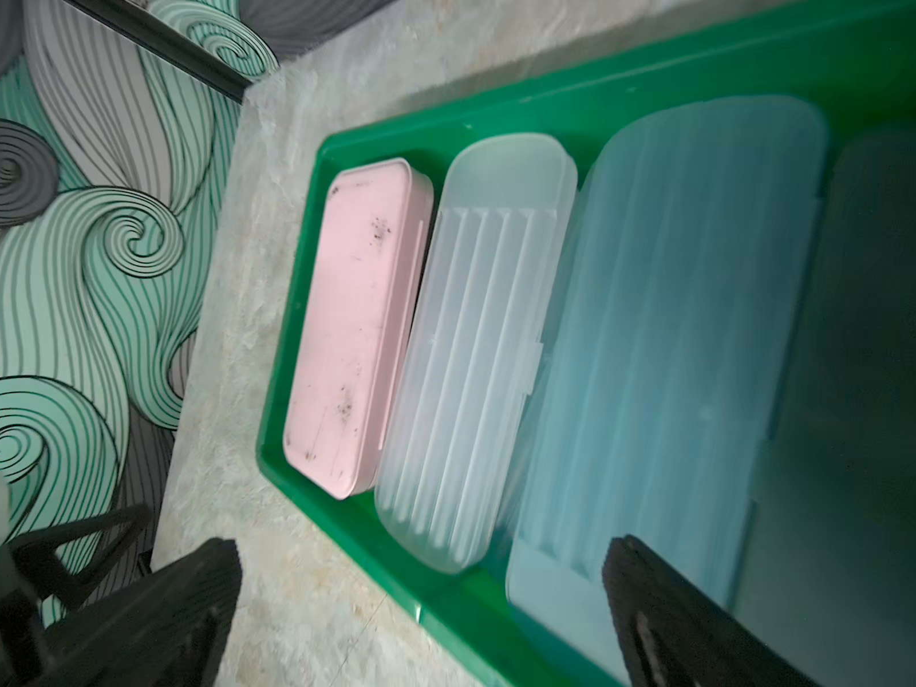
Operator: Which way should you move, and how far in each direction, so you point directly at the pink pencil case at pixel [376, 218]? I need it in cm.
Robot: About 2.3cm to the left and 4.2cm up.
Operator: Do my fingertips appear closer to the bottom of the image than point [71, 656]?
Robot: No.
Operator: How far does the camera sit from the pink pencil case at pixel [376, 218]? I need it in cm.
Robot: Roughly 25.1cm from the viewpoint.
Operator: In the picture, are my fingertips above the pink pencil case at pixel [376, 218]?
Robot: No.
